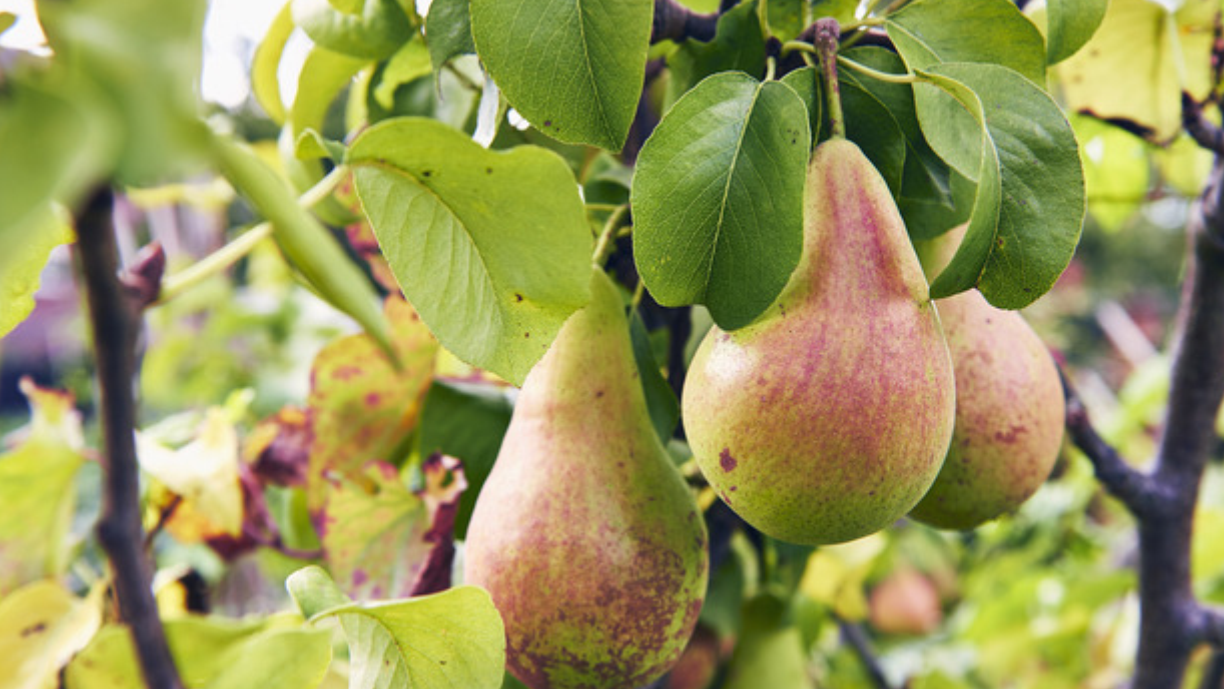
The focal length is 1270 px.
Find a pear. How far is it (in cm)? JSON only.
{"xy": [589, 519], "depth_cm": 33.3}
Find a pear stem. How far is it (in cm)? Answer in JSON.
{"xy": [830, 71], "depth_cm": 33.6}
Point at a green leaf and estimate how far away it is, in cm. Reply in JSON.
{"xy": [475, 237], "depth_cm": 29.8}
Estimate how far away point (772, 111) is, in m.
0.31
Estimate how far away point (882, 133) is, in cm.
36.1
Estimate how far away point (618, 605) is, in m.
0.33
